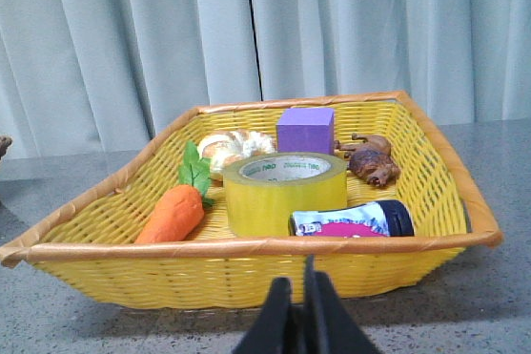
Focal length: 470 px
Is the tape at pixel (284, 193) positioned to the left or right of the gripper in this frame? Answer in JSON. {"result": "left"}
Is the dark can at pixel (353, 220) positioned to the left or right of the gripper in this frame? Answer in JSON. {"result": "right"}
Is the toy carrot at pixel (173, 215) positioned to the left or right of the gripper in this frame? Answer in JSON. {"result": "left"}
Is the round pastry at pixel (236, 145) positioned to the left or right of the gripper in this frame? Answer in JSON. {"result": "left"}
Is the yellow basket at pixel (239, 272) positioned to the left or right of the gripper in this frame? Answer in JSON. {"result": "left"}
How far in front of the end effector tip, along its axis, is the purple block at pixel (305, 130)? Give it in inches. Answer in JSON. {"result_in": 15.8}
